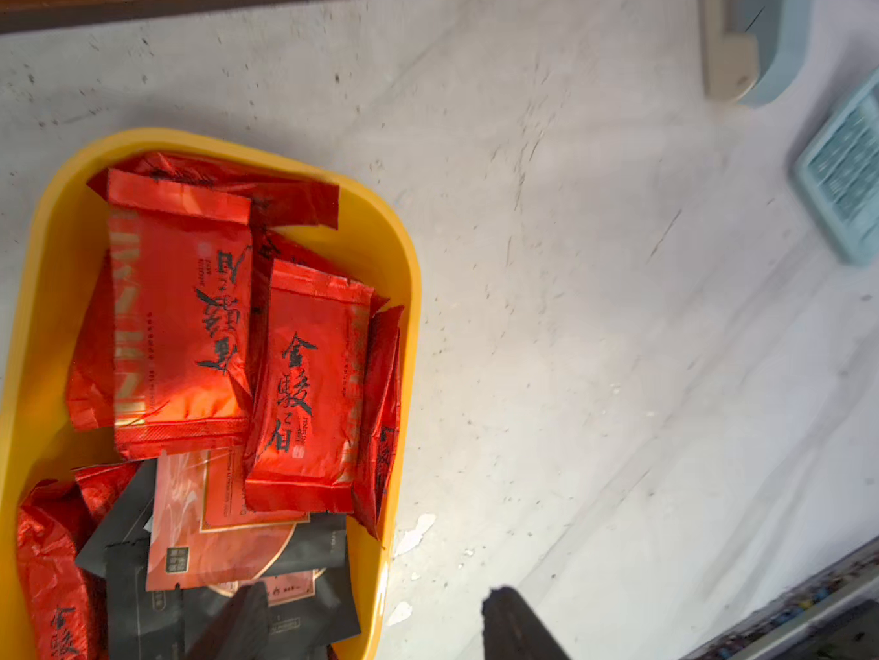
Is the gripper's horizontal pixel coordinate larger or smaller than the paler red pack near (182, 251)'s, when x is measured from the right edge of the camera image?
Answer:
smaller
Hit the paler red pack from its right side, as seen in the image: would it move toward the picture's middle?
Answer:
no
